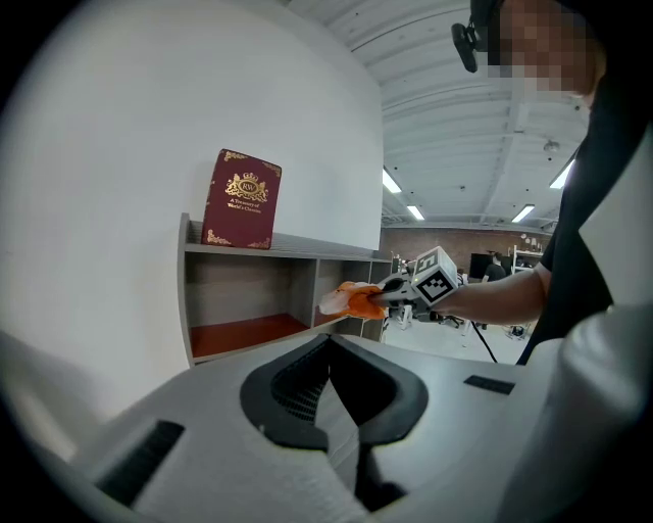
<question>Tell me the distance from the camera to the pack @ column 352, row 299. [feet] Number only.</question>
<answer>1.1</answer>
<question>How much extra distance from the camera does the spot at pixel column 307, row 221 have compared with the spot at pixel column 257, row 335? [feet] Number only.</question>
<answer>0.6</answer>
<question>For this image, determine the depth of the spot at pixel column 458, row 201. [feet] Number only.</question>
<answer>9.9</answer>
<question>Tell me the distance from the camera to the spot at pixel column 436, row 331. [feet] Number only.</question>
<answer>8.0</answer>
